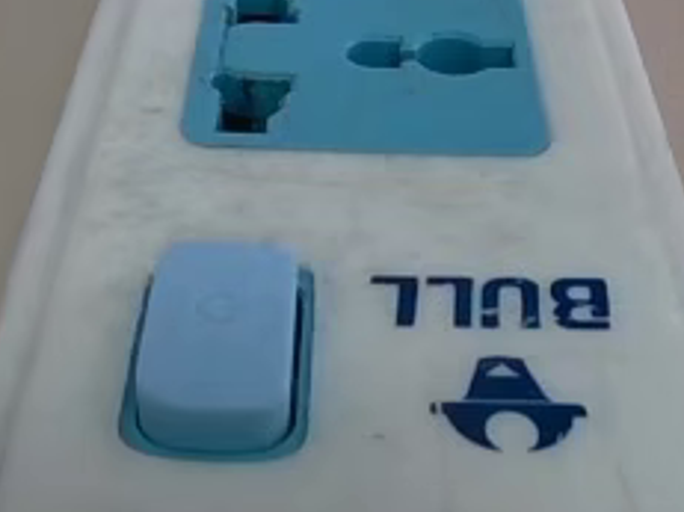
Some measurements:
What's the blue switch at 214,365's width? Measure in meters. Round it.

0.01

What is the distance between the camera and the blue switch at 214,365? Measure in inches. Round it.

3

